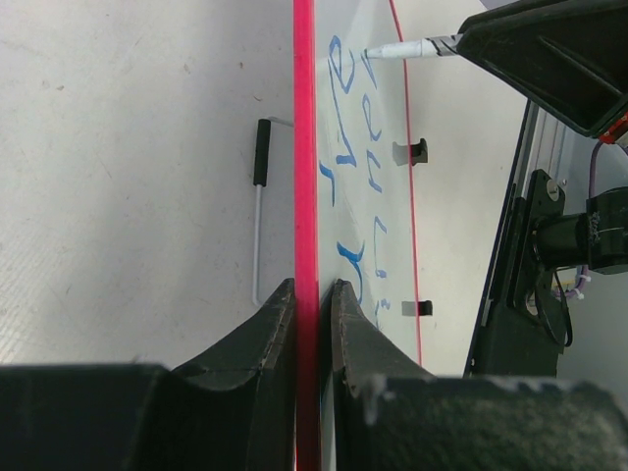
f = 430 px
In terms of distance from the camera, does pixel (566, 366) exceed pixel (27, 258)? yes
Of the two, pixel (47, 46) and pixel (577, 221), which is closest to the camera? Pixel (47, 46).
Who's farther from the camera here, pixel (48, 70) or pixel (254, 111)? Farther: pixel (254, 111)
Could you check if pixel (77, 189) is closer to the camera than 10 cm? no
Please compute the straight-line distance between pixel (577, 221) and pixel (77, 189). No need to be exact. I'd say 49 cm.
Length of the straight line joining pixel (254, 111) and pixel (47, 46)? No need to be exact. Straight line: 14 cm.
